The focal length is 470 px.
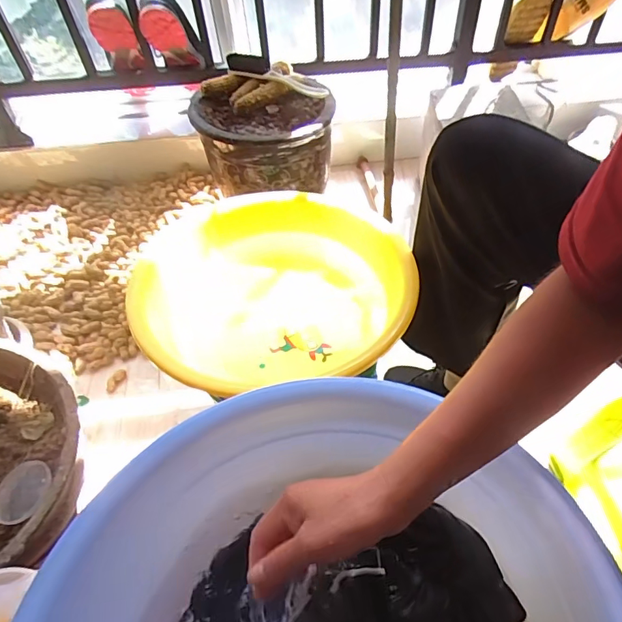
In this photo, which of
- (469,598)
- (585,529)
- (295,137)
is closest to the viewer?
(585,529)

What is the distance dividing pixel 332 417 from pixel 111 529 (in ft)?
0.637

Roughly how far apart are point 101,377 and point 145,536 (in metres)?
0.562

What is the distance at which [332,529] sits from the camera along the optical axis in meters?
0.299

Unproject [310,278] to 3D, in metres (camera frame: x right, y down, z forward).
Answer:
(0.003, -0.046, 0.682)

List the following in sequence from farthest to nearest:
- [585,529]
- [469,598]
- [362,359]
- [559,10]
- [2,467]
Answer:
[559,10] > [2,467] > [362,359] > [469,598] > [585,529]

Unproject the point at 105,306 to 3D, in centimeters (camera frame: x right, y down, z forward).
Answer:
(-40.4, -0.8, 99.5)

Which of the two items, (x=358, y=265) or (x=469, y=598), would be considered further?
(x=358, y=265)

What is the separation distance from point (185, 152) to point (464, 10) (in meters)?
0.779

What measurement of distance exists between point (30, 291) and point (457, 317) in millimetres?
877

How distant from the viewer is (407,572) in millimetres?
398

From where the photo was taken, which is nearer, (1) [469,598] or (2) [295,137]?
(1) [469,598]

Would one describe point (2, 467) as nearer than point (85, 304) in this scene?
Yes

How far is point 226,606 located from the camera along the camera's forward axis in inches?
15.71

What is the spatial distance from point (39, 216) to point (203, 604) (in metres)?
1.045

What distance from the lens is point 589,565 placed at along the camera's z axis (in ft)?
1.034

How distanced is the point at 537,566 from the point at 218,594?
0.272 m

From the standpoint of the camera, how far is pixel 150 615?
0.394 meters

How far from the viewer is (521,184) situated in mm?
463

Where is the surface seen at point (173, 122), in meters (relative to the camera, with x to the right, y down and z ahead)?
(-0.353, -0.494, 1.305)

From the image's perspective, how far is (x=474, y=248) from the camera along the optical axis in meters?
0.498

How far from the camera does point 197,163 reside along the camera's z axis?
136.2cm

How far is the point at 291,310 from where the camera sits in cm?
67.3
